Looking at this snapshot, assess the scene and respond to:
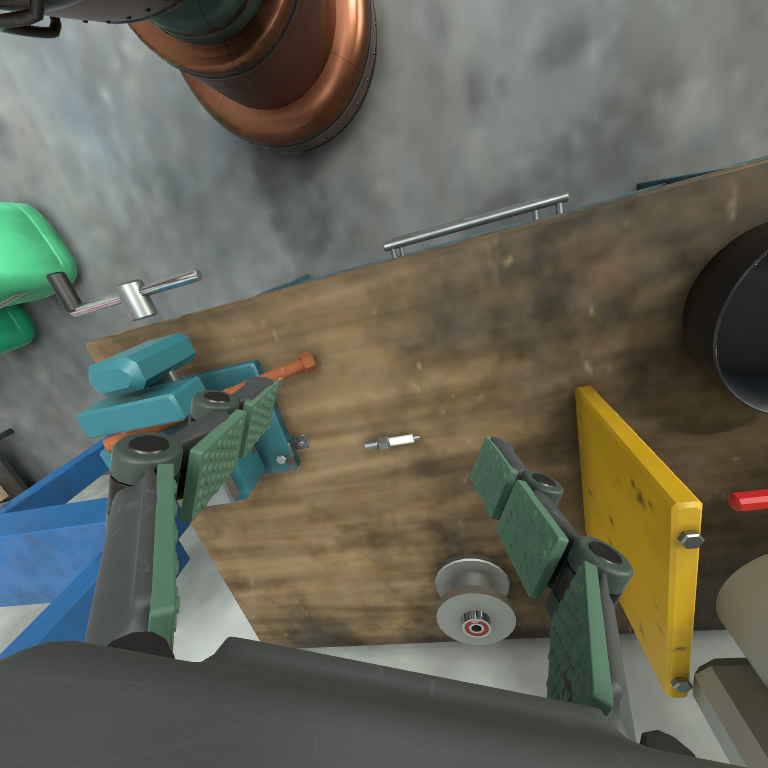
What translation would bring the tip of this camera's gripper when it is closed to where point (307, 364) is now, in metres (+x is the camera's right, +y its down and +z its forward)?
(-0.093, -0.051, 0.294)

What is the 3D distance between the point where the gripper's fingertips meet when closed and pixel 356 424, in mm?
353

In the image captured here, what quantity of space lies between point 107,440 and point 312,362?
227 millimetres

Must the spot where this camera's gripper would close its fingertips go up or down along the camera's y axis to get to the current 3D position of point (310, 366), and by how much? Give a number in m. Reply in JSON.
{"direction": "up", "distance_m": 0.049}

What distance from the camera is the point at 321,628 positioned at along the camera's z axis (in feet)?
2.343

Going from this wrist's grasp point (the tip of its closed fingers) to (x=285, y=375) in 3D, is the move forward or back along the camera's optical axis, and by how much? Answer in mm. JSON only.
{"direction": "forward", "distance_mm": 286}

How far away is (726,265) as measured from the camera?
1.158 ft

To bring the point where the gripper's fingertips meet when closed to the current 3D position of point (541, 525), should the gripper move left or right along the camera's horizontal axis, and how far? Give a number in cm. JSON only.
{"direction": "right", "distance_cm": 5.4}

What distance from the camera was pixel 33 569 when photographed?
71.3 cm

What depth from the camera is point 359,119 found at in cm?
109.7

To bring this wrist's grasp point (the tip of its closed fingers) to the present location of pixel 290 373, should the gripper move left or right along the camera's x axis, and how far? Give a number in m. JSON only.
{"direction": "left", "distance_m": 0.113}

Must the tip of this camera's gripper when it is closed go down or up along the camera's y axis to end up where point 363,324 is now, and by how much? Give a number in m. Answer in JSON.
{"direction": "up", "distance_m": 0.101}

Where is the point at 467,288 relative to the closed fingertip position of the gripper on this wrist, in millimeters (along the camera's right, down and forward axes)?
(99, -137, 258)

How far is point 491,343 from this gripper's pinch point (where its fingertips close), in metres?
0.320

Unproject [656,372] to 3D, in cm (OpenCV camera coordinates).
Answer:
(32.3, -1.4, 44.0)

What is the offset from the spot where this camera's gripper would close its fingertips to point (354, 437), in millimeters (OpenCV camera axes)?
(-39, 49, 359)

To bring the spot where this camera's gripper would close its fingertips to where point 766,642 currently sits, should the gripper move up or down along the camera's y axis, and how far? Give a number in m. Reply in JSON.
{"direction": "down", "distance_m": 0.157}

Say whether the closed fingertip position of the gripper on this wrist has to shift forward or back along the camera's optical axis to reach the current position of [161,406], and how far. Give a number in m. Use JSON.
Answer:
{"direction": "forward", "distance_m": 0.192}
